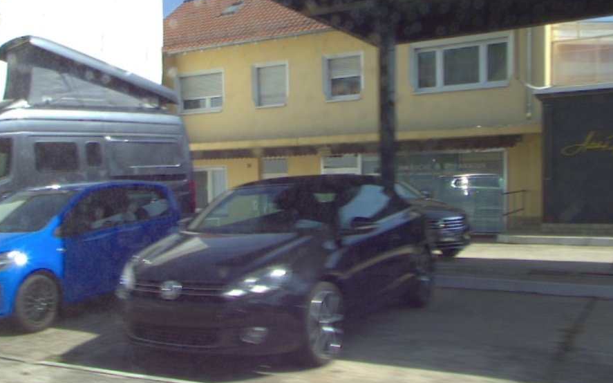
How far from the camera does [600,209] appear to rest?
14814mm

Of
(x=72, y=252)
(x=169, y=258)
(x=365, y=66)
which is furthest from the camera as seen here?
(x=365, y=66)

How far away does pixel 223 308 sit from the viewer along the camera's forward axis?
5121 millimetres

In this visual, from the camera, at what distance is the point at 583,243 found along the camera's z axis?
14.2 m

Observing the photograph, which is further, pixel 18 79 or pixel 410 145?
pixel 410 145

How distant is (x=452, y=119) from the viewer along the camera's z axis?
19348mm

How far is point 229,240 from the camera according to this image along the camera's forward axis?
5595mm

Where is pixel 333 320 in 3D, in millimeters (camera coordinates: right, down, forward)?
(254, 1253, 6946)

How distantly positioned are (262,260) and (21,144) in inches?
265

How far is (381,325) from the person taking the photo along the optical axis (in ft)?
21.8

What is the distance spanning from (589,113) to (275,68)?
9.68 meters

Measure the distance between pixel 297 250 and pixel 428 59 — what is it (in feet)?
49.0

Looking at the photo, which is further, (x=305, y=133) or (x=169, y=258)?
(x=305, y=133)

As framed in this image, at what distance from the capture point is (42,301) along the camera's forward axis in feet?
27.0

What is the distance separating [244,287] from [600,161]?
450 inches

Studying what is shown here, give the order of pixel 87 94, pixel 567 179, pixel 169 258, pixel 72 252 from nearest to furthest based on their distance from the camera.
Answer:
pixel 169 258, pixel 72 252, pixel 87 94, pixel 567 179

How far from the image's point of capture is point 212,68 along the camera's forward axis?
2247 cm

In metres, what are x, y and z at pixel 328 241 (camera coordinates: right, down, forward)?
(0.20, 0.48, 6.91)

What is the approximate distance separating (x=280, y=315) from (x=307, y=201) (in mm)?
1275

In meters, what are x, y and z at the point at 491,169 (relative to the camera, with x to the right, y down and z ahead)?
(4.81, -0.56, 19.12)

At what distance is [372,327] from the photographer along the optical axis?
658 cm

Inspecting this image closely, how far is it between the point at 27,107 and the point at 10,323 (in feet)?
16.7

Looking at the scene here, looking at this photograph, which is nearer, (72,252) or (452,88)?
(72,252)
